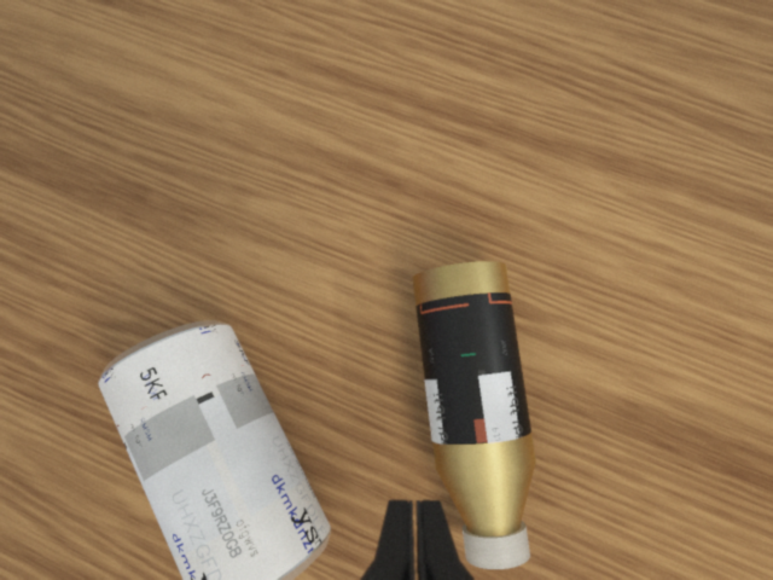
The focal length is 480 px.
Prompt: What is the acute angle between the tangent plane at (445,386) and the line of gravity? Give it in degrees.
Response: 50

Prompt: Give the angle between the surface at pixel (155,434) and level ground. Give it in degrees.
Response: 8

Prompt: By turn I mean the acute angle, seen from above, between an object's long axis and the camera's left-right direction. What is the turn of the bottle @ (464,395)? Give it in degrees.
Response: 84

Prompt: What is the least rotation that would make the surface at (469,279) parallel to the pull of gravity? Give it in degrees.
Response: 85

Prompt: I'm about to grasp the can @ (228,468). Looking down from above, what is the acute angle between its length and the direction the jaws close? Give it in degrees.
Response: 61

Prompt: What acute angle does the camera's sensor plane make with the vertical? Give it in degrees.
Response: 81

